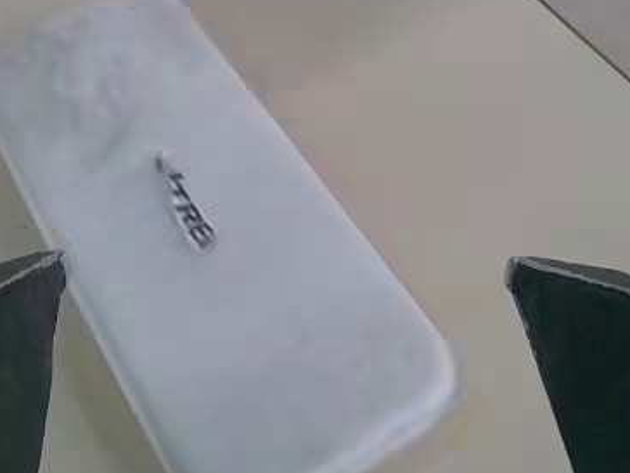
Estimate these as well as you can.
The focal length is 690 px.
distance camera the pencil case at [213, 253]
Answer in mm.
Roughly 232 mm
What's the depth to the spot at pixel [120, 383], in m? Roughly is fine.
Roughly 0.21 m
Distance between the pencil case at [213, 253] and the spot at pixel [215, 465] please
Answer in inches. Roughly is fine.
Roughly 3 in
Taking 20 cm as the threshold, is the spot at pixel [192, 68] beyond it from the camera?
Yes
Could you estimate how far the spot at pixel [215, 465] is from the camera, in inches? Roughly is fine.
Roughly 8 in
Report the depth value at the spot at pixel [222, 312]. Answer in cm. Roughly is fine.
Roughly 22 cm
